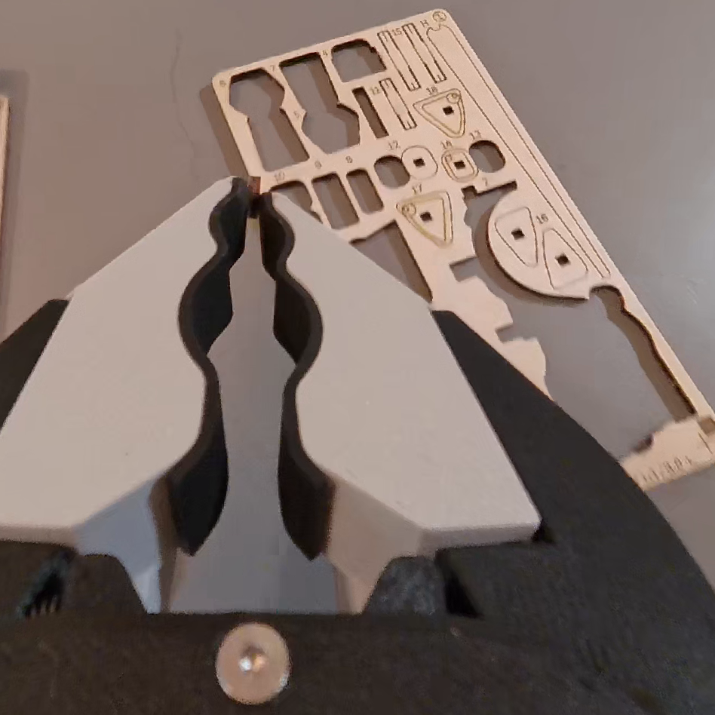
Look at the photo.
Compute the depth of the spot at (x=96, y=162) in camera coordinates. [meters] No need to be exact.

0.18m.

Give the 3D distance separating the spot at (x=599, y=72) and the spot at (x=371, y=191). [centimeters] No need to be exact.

9cm.

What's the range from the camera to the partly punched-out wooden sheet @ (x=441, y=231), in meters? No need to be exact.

0.19m.

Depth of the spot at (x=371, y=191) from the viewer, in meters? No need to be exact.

0.19m.

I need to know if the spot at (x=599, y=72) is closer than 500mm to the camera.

Yep.

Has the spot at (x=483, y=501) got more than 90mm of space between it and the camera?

Nope.

